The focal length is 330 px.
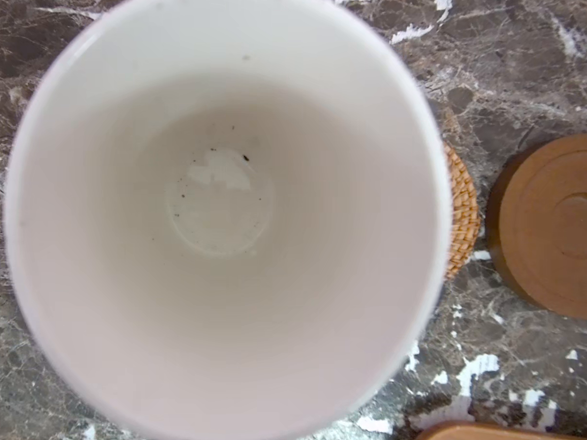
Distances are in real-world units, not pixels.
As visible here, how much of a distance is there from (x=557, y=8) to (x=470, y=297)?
187 mm

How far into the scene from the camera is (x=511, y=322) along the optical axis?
0.261 meters

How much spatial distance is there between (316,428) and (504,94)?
0.256 meters

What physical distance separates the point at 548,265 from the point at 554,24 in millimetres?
148

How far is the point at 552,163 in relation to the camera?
0.826 ft

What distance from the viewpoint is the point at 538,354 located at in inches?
10.45

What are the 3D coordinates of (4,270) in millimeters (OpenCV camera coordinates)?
(-194, 33, 182)

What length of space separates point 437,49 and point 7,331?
34.0cm

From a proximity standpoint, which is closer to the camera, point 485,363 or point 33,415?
point 33,415

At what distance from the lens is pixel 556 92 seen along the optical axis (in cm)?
26.2

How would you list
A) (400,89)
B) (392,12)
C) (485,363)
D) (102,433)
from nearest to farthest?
(400,89) < (102,433) < (392,12) < (485,363)

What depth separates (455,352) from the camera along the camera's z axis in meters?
0.253

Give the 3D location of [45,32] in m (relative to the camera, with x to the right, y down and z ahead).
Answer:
(-0.165, -0.119, 0.183)

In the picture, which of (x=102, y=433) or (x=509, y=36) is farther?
(x=509, y=36)

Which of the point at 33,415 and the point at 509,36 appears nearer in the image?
the point at 33,415

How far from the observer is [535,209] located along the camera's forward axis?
251 mm

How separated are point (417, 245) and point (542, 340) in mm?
247

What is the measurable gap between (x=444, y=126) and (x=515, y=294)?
0.115 m

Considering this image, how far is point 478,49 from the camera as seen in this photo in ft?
0.819

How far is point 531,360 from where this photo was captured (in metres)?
0.265

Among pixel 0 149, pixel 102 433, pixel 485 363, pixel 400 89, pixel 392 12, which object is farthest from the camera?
pixel 485 363

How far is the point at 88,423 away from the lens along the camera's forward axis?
0.652ft

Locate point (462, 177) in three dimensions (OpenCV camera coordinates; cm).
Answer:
(10.4, -2.6, 24.4)
